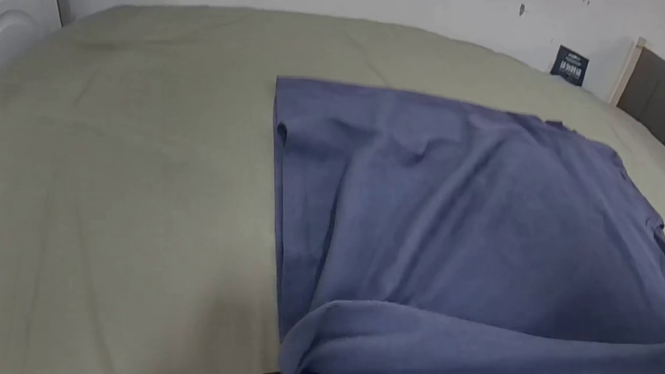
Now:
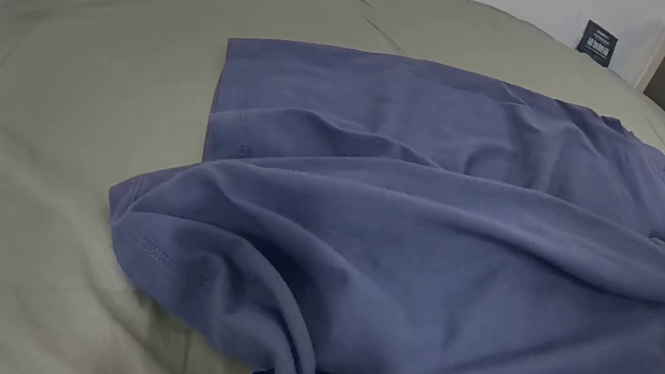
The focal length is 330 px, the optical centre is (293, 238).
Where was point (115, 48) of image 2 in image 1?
[193, 77]
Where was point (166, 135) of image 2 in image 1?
[250, 129]
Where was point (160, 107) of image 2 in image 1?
[241, 114]
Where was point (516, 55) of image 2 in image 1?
[483, 82]
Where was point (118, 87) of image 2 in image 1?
[207, 102]
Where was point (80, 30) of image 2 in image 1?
[156, 62]
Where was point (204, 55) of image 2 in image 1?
[260, 86]
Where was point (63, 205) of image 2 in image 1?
[192, 160]
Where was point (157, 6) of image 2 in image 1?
[212, 49]
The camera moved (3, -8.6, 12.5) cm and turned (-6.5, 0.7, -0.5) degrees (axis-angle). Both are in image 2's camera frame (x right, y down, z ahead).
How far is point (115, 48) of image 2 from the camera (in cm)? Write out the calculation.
Same point in image 1: (193, 77)
Lens distortion: too large to triangulate
Depth ≈ 25.3 cm
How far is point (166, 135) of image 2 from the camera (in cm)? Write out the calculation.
Same point in image 1: (250, 129)
Lens distortion: too large to triangulate
Depth ≈ 18.7 cm
